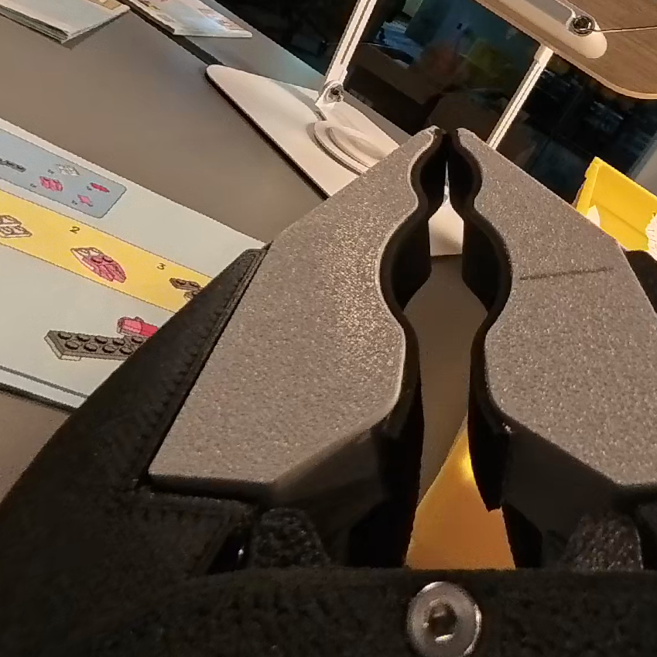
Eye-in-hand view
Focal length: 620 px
1. Let me know how far beyond the surface at (349, 333) the surface at (243, 248) sits along the viewing direction. Answer in cm.
20.7
2. Which object has the greater depth, the surface at (153, 204) or the surface at (86, 424)?
surface at (153, 204)
3. Let me know the depth of the surface at (236, 302). Answer in cm.
9.2
4. From this vantage point, how far off is the surface at (98, 501) (cm)?
7.4
5. In three-dimensional space, how far apart are the surface at (349, 333) and the surface at (86, 424) (cm)?
3.1
